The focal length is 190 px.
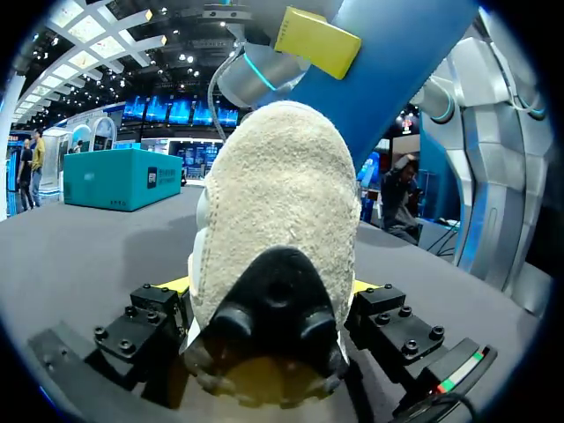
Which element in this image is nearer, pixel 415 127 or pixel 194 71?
pixel 415 127

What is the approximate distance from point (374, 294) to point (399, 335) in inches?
1.11

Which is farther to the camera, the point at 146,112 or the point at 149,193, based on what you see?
the point at 146,112

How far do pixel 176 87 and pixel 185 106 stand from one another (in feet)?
2.868

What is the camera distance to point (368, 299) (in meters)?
0.068

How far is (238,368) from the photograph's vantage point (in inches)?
1.58

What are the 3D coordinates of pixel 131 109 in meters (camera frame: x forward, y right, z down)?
(4.127, -4.860, -3.410)

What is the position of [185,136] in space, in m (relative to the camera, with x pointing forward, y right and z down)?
(4.879, -2.772, -2.288)

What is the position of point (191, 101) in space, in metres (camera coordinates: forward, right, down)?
(4.707, -2.674, -3.451)

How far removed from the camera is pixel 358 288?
0.272 ft

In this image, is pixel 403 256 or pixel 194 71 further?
pixel 194 71

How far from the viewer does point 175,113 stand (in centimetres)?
464.1

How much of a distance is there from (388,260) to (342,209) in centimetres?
23.8

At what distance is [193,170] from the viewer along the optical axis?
16.769 ft

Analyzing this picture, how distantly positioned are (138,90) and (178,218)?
7.173 meters

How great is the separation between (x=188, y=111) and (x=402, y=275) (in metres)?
6.276

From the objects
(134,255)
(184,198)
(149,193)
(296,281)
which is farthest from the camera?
(184,198)

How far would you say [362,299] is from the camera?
0.071 m

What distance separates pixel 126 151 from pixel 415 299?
1.744 feet

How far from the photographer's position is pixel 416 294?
0.142 meters

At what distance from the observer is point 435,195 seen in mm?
1509

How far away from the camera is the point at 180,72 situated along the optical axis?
404.3 centimetres

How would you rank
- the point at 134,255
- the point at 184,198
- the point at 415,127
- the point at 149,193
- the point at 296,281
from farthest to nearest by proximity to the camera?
the point at 415,127 > the point at 184,198 > the point at 149,193 > the point at 134,255 > the point at 296,281
